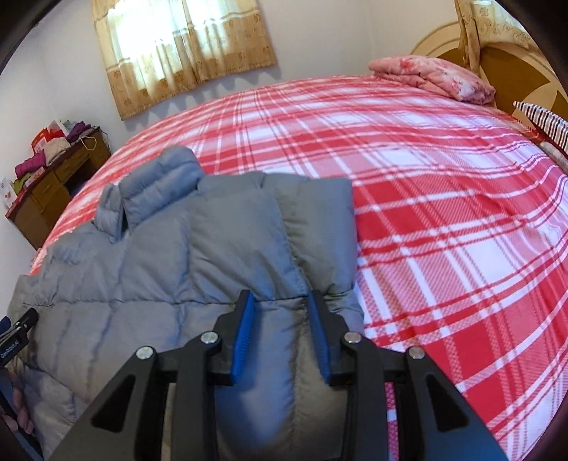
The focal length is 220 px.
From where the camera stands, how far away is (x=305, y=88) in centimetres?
65.7

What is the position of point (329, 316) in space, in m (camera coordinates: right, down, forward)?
(0.023, 0.033, 0.089)

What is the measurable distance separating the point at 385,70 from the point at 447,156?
89.0cm

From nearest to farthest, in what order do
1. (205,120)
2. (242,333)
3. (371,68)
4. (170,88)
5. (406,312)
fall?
(242,333), (406,312), (205,120), (371,68), (170,88)

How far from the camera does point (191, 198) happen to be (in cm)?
21.1

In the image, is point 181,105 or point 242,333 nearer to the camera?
point 242,333

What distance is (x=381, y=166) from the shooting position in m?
0.22

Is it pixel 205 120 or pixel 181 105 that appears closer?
pixel 205 120

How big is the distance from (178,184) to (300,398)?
0.23 m

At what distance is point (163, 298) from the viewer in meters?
0.13

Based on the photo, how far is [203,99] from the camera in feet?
5.04

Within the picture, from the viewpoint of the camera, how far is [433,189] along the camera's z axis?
0.18m

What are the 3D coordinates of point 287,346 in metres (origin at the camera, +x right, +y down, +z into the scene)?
(0.005, 0.053, 0.101)

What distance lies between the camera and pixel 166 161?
223mm

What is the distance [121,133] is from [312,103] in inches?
81.21

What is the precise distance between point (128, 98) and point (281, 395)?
223.7 centimetres

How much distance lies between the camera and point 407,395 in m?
0.05

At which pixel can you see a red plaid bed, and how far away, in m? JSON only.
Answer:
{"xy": [444, 199], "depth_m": 0.169}
